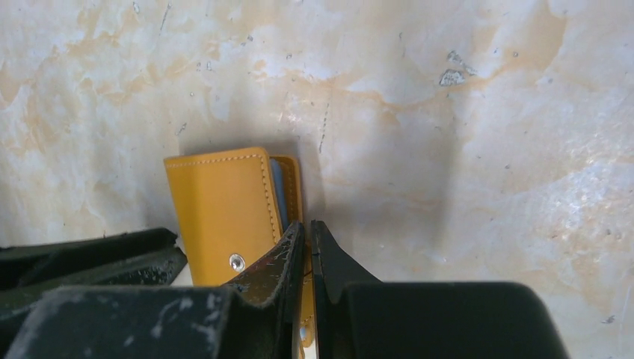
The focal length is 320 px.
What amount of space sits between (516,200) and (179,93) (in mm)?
167

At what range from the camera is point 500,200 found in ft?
0.387

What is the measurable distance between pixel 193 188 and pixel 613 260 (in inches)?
6.83

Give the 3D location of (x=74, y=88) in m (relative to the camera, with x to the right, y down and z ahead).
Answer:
(-0.164, -0.063, 0.215)

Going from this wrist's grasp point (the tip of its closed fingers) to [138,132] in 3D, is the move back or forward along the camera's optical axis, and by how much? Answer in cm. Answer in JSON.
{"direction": "forward", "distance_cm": 4.8}

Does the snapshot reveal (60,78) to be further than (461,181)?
Yes

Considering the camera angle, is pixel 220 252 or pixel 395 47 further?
pixel 220 252

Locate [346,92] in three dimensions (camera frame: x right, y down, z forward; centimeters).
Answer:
(1.2, -3.7, 13.4)

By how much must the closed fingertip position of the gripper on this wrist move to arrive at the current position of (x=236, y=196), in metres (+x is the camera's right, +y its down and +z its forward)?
(-0.034, -0.014, 0.003)

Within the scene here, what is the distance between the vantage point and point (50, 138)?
0.243 meters

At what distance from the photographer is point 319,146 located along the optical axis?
0.477ft

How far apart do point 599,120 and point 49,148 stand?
330mm

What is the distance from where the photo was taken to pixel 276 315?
0.209 ft

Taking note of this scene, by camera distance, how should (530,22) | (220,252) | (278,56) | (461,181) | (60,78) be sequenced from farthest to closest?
(60,78)
(220,252)
(278,56)
(461,181)
(530,22)

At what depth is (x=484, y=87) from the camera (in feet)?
0.367

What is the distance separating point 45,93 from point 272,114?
0.645 ft

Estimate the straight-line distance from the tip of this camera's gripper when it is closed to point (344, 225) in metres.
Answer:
0.016

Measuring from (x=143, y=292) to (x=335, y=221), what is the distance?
12.1 centimetres

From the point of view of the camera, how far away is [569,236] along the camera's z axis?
4.38 inches

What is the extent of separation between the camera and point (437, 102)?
12.0 cm

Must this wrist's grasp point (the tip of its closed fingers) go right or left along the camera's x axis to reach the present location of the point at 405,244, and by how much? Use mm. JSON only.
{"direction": "right", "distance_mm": 42}

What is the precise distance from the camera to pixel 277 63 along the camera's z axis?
0.476 feet

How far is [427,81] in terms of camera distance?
0.120m

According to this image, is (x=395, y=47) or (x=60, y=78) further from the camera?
(x=60, y=78)

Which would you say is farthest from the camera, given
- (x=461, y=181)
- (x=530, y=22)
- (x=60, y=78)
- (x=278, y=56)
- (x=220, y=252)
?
(x=60, y=78)

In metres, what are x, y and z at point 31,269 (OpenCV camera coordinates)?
(-0.144, 0.044, 0.161)

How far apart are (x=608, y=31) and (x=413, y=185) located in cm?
7.5
